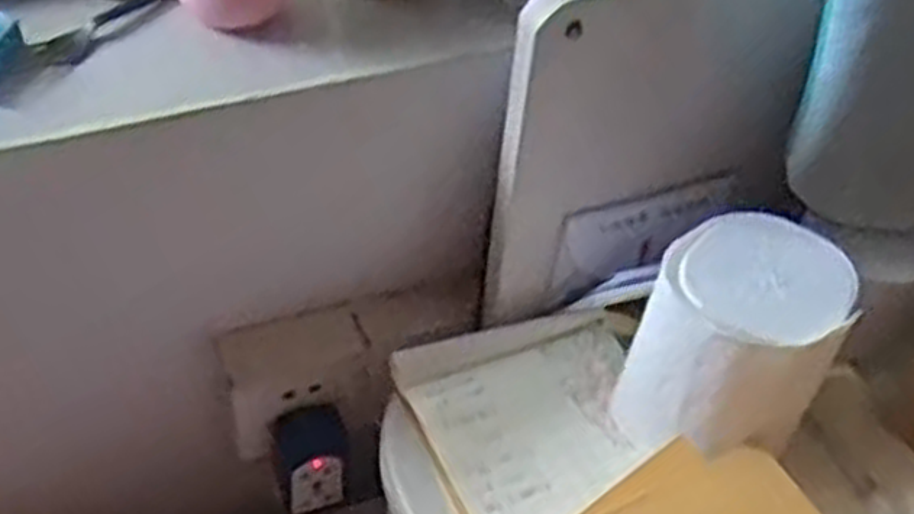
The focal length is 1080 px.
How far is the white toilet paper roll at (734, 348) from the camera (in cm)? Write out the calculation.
Endpoints: (785, 218), (700, 451)
True size: about 12.8 cm
Size in the image = sqrt((785 - 700)^2 + (451 - 218)^2) = 248 px
Distance from the camera = focal length * true size / size in the image = 1080 * 12.8 / 248 = 55.7 cm
